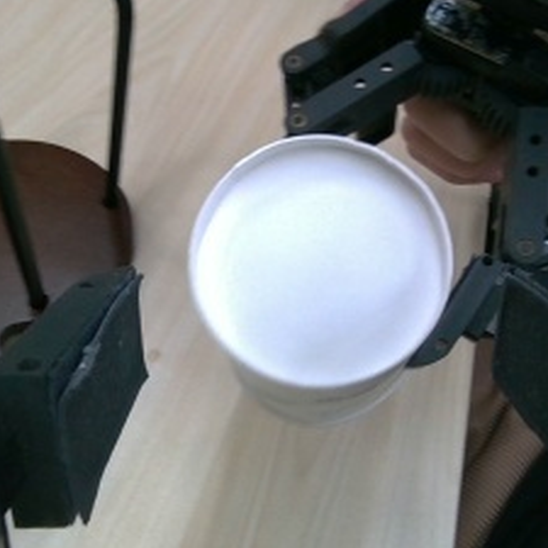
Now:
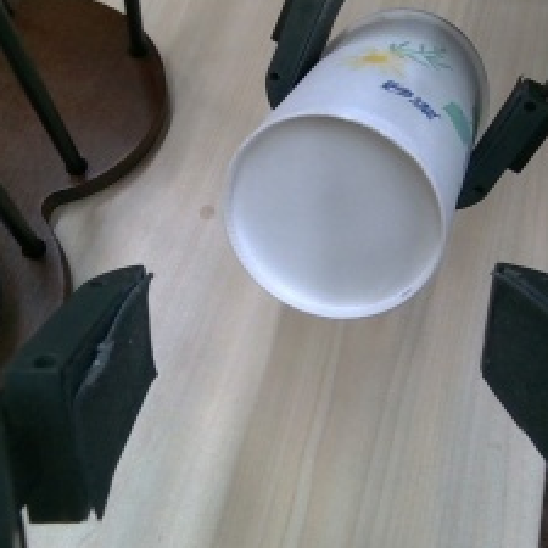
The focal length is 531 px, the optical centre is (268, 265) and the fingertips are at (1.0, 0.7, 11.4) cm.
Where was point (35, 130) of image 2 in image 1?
[5, 262]
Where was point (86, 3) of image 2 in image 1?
[68, 153]
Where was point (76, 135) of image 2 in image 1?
[42, 271]
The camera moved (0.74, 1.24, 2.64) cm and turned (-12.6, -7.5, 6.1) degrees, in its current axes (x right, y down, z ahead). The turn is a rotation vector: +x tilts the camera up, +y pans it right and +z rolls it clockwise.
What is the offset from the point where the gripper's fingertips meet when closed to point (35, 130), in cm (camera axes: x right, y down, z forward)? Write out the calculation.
In image 1: (5, 262)
Lens distortion: small
With the camera's turn undone = (5, 262) rotated by (12.6, 7.5, -6.1) degrees = (78, 170)
Parallax in x = 78 - 35 = 43 px
Pixels from centre = 78 - 268 = -190 px
Depth = (focal length * move right - pixels from centre * move ahead) / parallax = (531 * 0.74 - (-190) * 2.64) / 43 = (392.94 - (-501.6)) / 43 = 894.54 / 43 = 20.8 cm
Right of the camera = (x - centre x) * depth / focal length = (35 - 268) * 20.8 / 531 = -9.1 cm
Down from the camera = (y - centre y) * depth / focal length = (130 - 265) * 20.8 / 531 = -5.3 cm
From the fingertips = (right, down, depth) - fingertips = (-9.1, -5.3, 20.8) - (1.0, 0.7, 11.4) = (-10.1, -6.0, 9.4) cm
Between the fingers? no
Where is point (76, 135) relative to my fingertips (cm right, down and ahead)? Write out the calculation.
In image 1: (42, 271)
Lens distortion: small
With the camera's turn undone = (42, 271) rotated by (12.6, 7.5, -6.1) degrees = (113, 175)
Parallax in y = 175 - 135 = 40 px
Pixels from centre = 175 - 265 = -90 px
Depth = (focal length * move down - pixels from centre * move ahead) / parallax = (531 * 1.24 - (-90) * 2.64) / 40 = (658.44 - (-237.6)) / 40 = 896.04 / 40 = 22.4 cm
Right of the camera ~ -8.2 cm
Down from the camera ~ -5.6 cm
From the fingertips = (right, down, depth) - fingertips = (-8.2, -5.6, 22.4) - (1.0, 0.7, 11.4) = (-9.2, -6.3, 11.0) cm
Between the fingers? no
